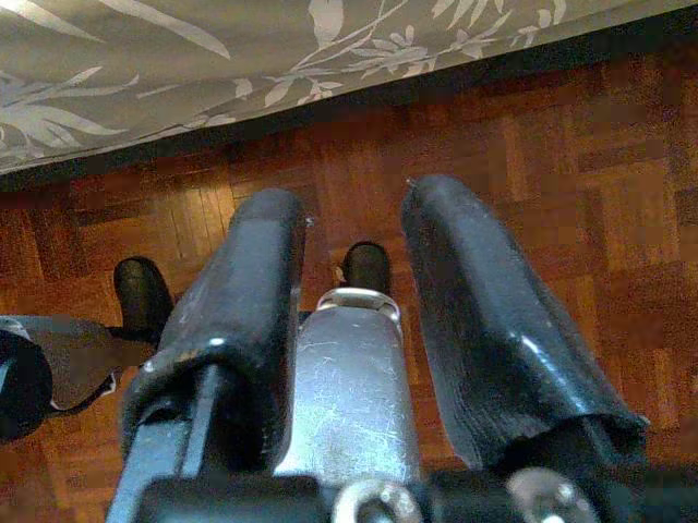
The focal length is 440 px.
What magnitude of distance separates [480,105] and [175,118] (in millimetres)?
453

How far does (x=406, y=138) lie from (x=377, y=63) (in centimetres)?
28.0

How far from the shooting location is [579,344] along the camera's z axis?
0.062 metres

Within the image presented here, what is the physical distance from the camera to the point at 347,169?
2.205 feet

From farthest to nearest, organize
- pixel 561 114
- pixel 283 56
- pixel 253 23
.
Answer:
pixel 561 114 > pixel 283 56 > pixel 253 23

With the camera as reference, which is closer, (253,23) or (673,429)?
(253,23)

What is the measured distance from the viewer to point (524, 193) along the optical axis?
67.1cm

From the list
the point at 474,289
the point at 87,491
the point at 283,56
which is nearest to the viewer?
the point at 474,289

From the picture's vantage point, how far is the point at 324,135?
670 mm

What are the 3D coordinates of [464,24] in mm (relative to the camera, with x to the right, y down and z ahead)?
(98, -190, 355)

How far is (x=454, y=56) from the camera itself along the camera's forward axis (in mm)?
404

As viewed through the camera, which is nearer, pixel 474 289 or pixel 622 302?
pixel 474 289

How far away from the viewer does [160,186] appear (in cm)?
68.9

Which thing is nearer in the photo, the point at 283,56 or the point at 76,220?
the point at 283,56

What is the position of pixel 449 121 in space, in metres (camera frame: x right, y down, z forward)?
(0.160, -0.206, 0.663)

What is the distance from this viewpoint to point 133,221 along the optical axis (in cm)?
69.8

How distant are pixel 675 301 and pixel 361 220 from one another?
20.05 inches

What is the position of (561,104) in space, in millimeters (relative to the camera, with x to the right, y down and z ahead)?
(327, -231, 653)

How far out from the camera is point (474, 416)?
0.065 metres

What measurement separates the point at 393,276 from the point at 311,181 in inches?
7.71

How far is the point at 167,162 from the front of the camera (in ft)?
2.245

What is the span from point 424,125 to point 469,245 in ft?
2.091

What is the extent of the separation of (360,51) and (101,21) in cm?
19.3
